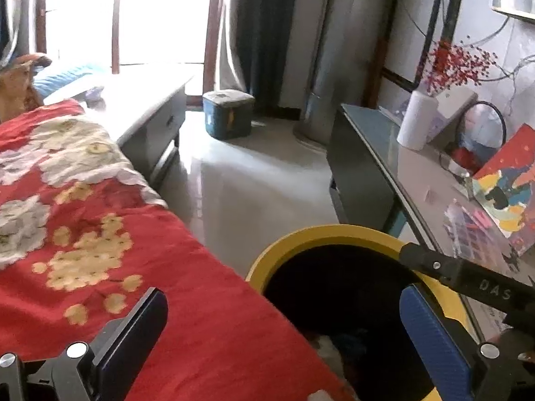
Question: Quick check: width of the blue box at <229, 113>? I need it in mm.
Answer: 296 mm

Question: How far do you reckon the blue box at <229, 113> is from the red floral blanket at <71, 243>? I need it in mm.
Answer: 1503 mm

